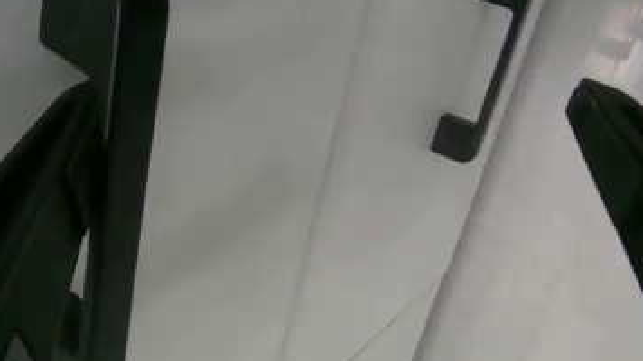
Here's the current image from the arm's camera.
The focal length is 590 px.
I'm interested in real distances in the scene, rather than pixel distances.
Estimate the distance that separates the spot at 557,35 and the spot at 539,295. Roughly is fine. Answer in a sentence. The spot at 557,35 and the spot at 539,295 sit about 218mm from each other.
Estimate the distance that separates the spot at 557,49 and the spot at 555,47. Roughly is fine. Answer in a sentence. The spot at 557,49 and the spot at 555,47 sit about 2mm from each other.
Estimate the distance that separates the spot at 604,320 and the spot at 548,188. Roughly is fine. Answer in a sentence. The spot at 604,320 and the spot at 548,188 sit about 115mm from each other.
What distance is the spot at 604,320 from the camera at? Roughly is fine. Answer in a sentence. In this image, the depth of the spot at 604,320 is roughly 489mm.
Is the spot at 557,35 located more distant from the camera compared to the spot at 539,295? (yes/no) no
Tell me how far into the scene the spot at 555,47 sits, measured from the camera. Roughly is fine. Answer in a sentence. The spot at 555,47 has a depth from the camera of 449mm.
